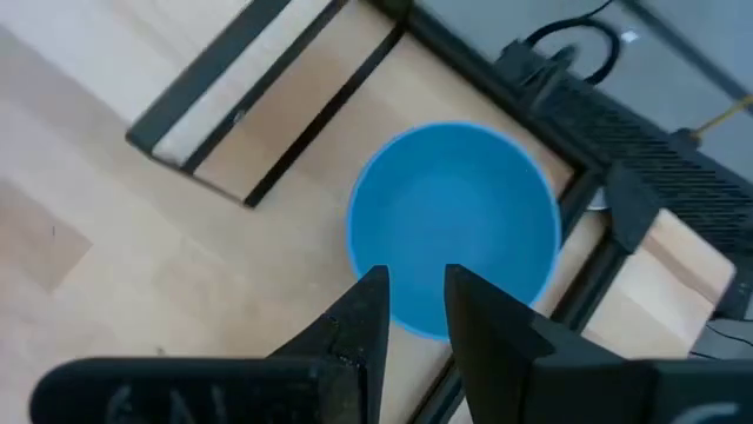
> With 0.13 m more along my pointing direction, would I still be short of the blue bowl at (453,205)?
yes
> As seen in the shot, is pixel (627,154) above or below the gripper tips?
above
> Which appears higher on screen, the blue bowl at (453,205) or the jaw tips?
the blue bowl at (453,205)
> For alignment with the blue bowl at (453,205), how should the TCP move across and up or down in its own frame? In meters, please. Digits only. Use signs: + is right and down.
+0.053, +0.051
